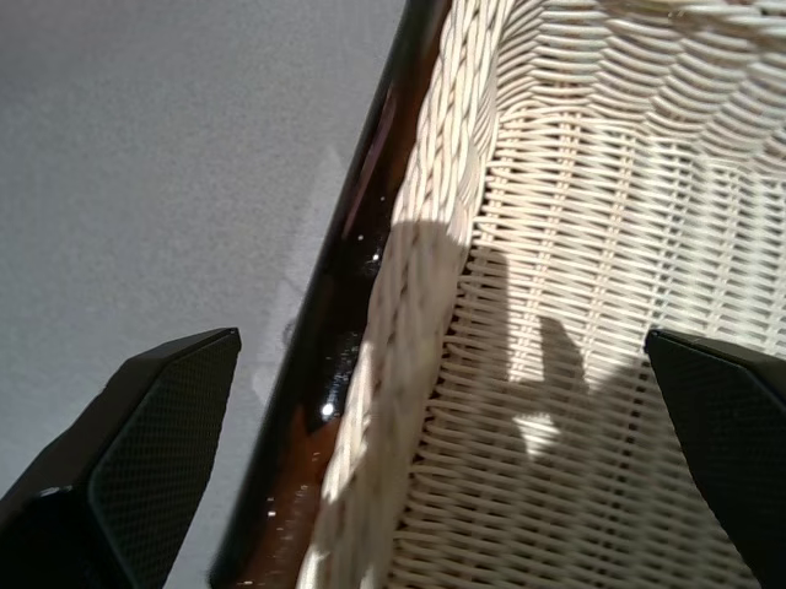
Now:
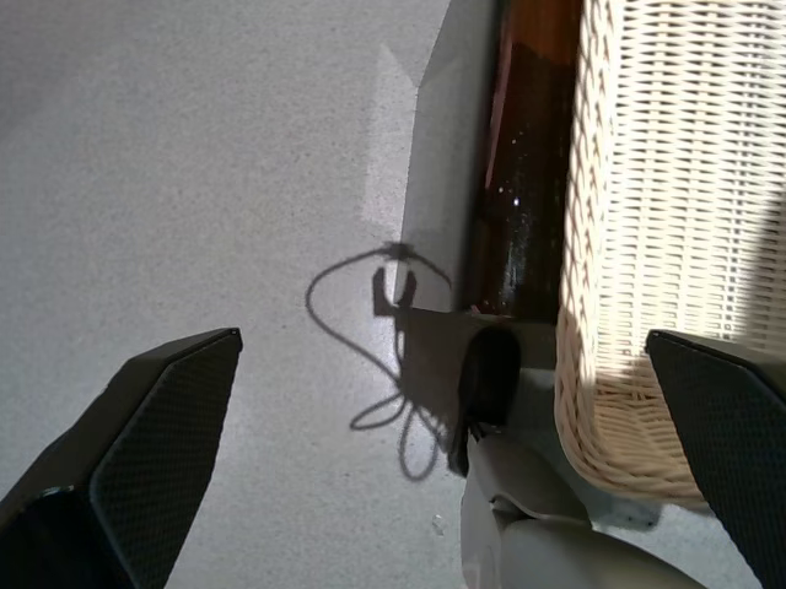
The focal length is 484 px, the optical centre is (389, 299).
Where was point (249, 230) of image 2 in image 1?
[144, 312]
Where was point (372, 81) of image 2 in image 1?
[312, 181]
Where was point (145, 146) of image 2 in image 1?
[57, 198]
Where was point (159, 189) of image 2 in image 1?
[59, 247]
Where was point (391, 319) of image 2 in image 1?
hidden
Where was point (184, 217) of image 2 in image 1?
[78, 283]
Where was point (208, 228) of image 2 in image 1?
[100, 301]
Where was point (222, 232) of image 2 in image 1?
[114, 308]
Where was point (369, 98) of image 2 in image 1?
[304, 198]
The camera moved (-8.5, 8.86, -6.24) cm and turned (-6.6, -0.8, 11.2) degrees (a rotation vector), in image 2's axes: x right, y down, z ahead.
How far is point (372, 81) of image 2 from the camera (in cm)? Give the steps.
Match in image 1: (312, 181)
Lens distortion: small
Without the rotation = (312, 181) rotated by (6.6, 0.8, -11.2) degrees = (289, 138)
Disparity in x = 289 - 372 = -83 px
Pixels from centre = 289 - 389 = -100 px
Depth = (focal length * move right - pixels from centre * move ahead) / disparity = (484 * (-8.5) - (-100) * (-6.24)) / (-83) = (-4114 - 624) / (-83) = -4738 / (-83) = 57.1 cm
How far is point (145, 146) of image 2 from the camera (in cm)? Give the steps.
Match in image 1: (57, 198)
Lens distortion: small
Without the rotation = (57, 198) rotated by (6.6, 0.8, -11.2) degrees = (40, 208)
Disparity in x = 40 - 145 = -105 px
Pixels from centre = 40 - 389 = -349 px
Depth = (focal length * move right - pixels from centre * move ahead) / disparity = (484 * (-8.5) - (-349) * (-6.24)) / (-105) = (-4114 - 2177.76) / (-105) = -6291.76 / (-105) = 59.9 cm
